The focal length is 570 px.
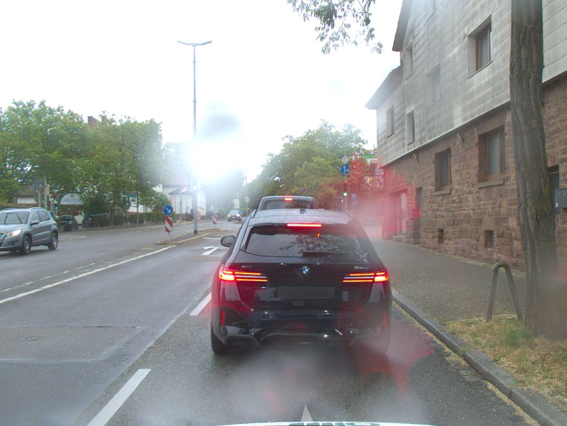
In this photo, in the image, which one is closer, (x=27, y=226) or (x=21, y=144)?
(x=27, y=226)

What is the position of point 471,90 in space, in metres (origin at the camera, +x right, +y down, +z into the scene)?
(4.88, -3.03, 14.71)

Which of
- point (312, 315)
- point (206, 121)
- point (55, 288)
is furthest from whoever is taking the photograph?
point (206, 121)

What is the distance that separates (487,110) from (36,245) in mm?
16761

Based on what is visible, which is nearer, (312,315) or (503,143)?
(312,315)

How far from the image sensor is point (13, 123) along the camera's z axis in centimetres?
5351

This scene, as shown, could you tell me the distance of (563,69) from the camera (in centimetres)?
1019

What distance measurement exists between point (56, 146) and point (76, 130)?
2415mm

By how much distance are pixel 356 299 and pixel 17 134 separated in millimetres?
56511

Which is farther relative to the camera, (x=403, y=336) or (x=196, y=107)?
(x=196, y=107)

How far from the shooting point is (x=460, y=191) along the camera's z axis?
16.6m

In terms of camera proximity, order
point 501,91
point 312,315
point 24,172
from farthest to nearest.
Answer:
point 24,172 → point 501,91 → point 312,315

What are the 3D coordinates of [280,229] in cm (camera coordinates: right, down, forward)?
(-2, 15, 533)

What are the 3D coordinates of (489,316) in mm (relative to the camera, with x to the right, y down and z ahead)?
(2663, 1273, 7305)

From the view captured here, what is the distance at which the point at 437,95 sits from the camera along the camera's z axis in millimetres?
18906

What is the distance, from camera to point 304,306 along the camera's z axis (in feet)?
17.2

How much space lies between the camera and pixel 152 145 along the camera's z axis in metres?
58.9

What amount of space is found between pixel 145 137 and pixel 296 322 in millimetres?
56090

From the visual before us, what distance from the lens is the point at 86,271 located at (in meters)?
14.0

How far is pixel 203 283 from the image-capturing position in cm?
524

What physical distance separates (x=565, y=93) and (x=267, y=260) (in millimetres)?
8069

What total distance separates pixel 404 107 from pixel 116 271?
12795 mm

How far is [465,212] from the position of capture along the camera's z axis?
639 inches
